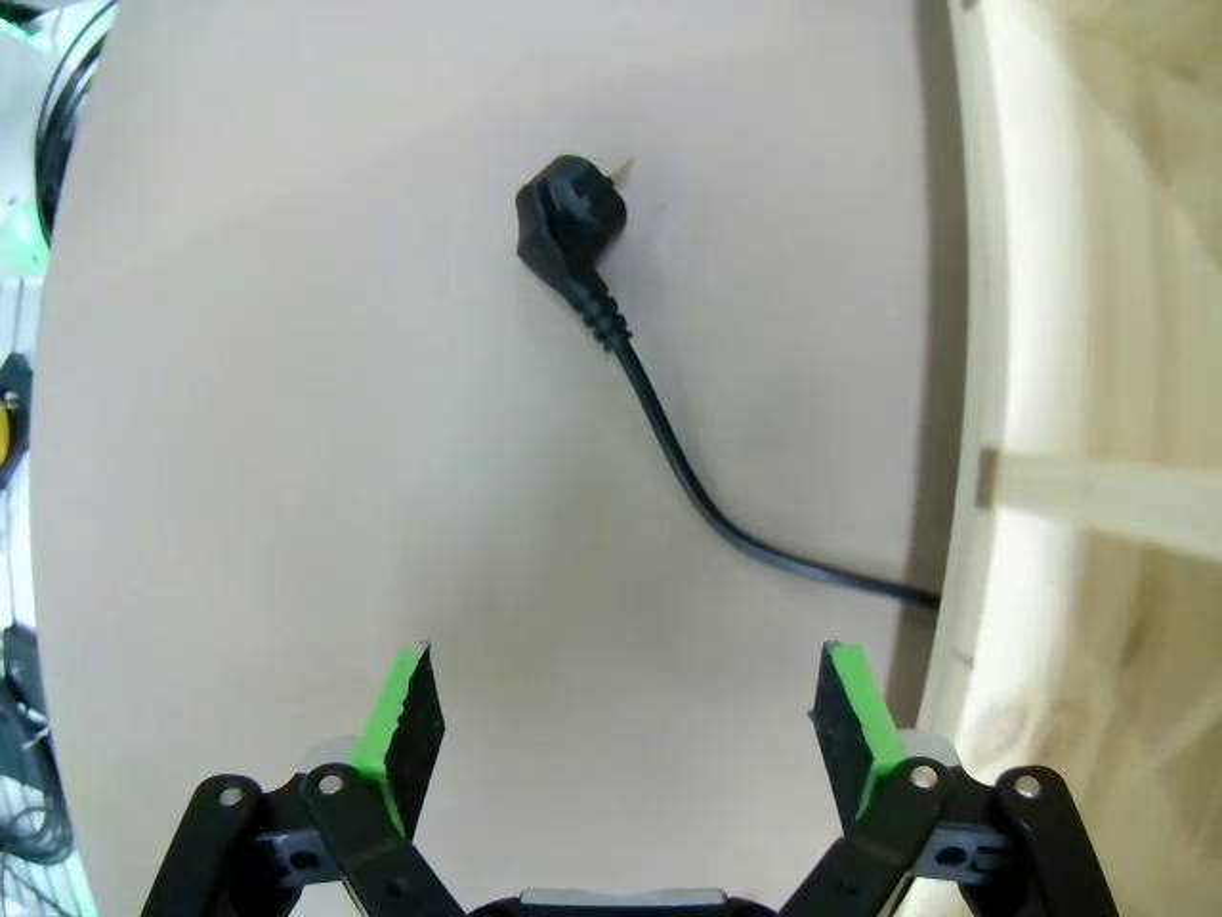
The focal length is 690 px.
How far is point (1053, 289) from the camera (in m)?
0.199
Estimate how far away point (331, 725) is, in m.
0.264
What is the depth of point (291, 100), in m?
0.245
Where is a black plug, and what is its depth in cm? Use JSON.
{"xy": [569, 209], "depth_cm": 22.6}
